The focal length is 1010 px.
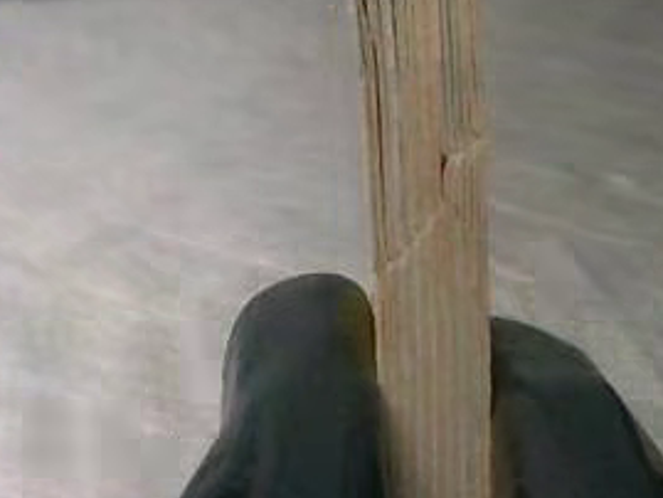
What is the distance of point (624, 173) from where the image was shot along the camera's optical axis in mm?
962

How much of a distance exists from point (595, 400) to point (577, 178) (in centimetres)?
91.1

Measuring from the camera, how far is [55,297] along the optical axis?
2.598 ft

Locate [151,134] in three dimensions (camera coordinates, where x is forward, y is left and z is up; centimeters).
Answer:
(104.0, 18.4, 11.8)

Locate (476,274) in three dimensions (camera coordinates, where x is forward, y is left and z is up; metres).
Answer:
(0.076, -0.011, -0.002)

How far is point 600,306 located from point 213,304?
0.30m

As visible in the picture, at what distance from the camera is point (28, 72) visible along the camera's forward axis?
1.19m

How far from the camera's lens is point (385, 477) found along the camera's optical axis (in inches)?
2.79

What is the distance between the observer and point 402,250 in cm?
7.6

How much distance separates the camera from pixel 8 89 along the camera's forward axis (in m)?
1.14

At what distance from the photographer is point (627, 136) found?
103.5 cm

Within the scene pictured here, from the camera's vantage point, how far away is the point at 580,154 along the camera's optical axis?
999 mm

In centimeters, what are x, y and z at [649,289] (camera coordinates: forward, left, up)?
(79.4, -25.5, -3.3)

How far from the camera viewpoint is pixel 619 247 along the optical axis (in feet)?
2.77
